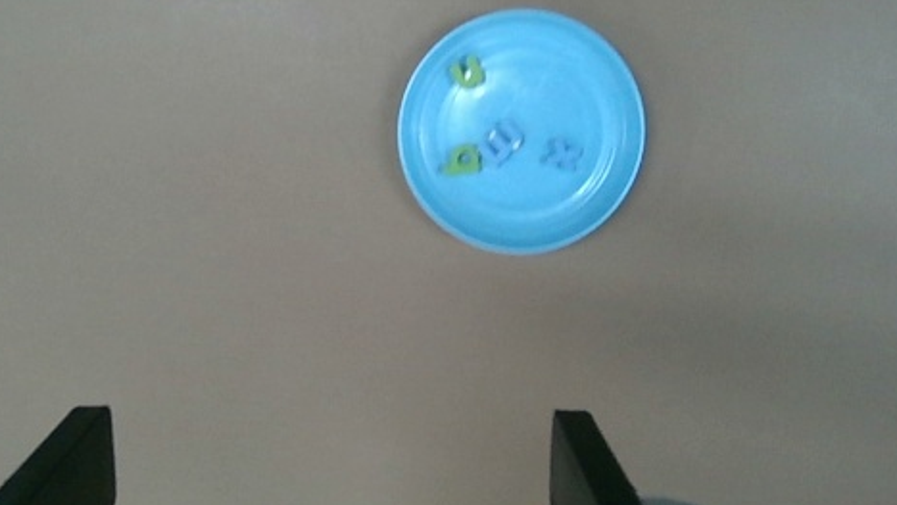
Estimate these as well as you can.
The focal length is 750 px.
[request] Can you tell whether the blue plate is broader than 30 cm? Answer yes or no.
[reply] no
